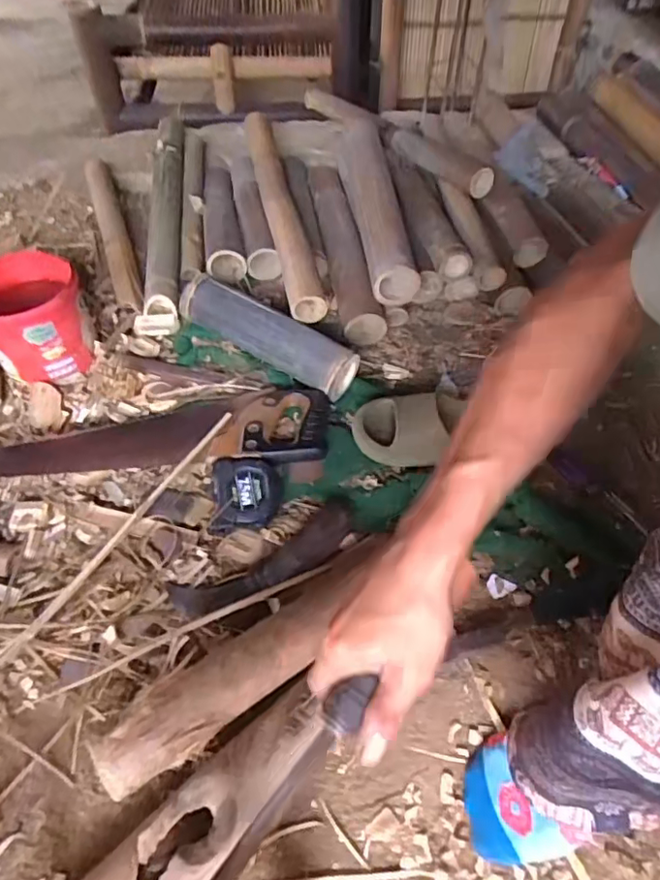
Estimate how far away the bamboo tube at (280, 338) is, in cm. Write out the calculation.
Opposite edges: (184, 288), (352, 381)
Real size ~ 28.0 cm
Size in the image = sqrt((352 - 184)**2 + (381 - 288)**2) = 192 px
Focal length ~ 570 px
Depth = focal length * real size / size in the image = 570 * 28.0 / 192 = 83.1 cm
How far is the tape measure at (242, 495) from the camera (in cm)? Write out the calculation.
Opposite edges: (212, 490), (284, 490)
Real size ~ 8.7 cm
Size in the image = 284 - 212 = 72 px
Depth = focal length * real size / size in the image = 570 * 8.7 / 72 = 68.9 cm
